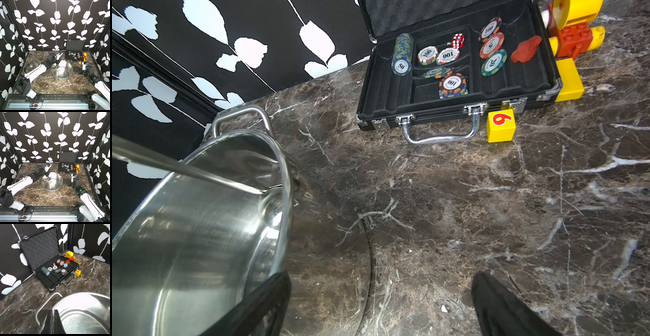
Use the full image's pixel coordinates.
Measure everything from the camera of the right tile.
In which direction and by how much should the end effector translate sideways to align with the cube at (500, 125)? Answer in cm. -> 14.9 to the right
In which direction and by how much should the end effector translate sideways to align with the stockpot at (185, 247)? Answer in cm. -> 25.6 to the left
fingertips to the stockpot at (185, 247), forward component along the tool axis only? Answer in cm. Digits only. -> 11.5
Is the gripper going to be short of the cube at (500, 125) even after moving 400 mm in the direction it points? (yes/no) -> no
